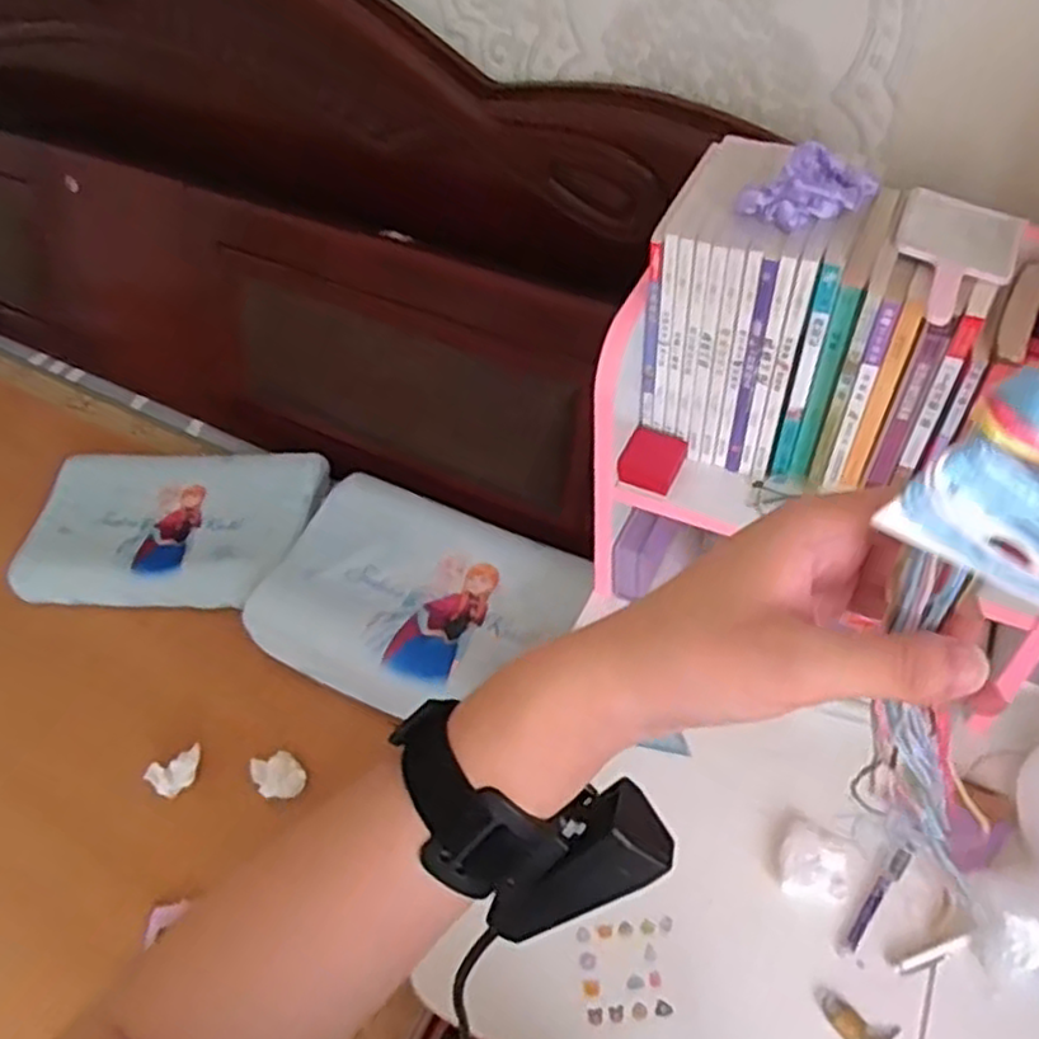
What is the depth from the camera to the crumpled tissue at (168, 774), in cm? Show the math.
Opposite edges: (143, 780), (201, 754)
Physical span across the view ≈ 7.7 cm
Span in the image = √((201 - 143)² + (780 - 754)²) = 64 px
Focal length ≈ 840 px
Distance = focal length × physical span / span in the image = 840 × 7.7 / 64 = 101.1 cm
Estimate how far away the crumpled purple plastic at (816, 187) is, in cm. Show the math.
Opposite edges: (736, 210), (878, 184)
Physical span across the view ≈ 11.0 cm
Span in the image = √((878 - 736)² + (210 - 184)²) = 144 px
Distance = focal length × physical span / span in the image = 840 × 11.0 / 144 = 64.2 cm
